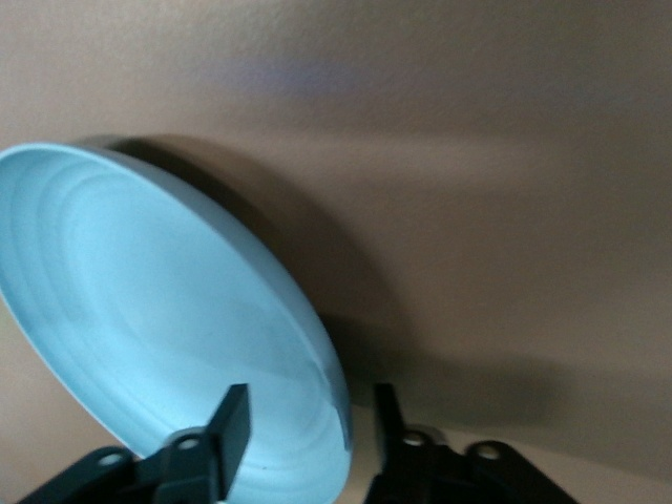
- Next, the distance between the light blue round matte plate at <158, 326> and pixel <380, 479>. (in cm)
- 15.7 cm.
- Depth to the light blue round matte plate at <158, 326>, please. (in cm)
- 20.9 cm.
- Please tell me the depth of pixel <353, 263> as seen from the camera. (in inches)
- 5.4 in.
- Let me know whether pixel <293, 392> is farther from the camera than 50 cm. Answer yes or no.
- No.
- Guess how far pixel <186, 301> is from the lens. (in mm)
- 188 mm.
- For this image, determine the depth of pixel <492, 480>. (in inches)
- 3.8 in.
